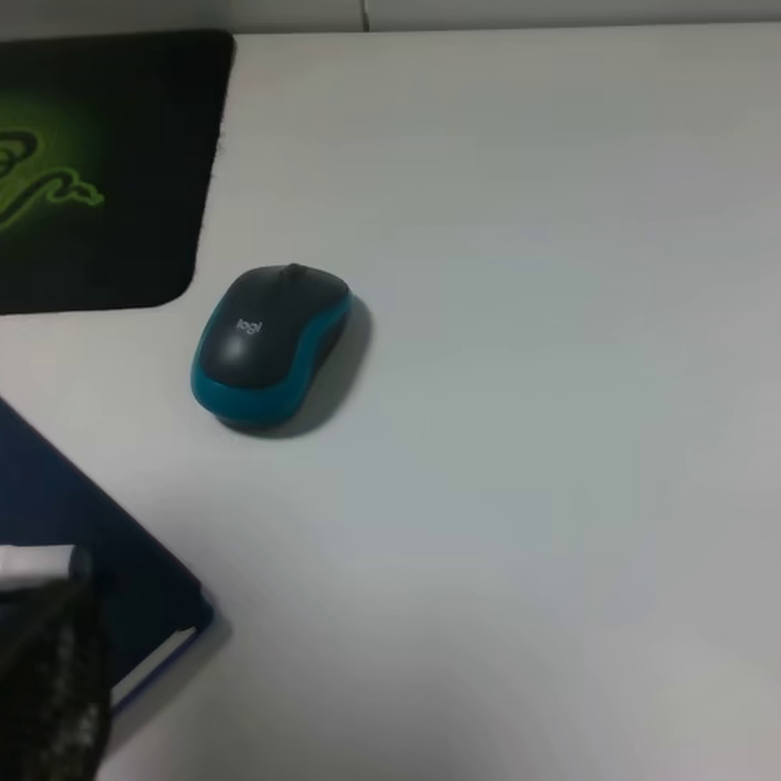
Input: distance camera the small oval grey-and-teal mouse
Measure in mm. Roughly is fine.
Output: 430 mm
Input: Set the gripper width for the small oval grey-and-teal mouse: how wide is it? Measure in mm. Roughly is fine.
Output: 55 mm
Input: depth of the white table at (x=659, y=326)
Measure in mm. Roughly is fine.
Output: 466 mm
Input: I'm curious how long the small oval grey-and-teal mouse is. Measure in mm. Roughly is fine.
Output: 84 mm
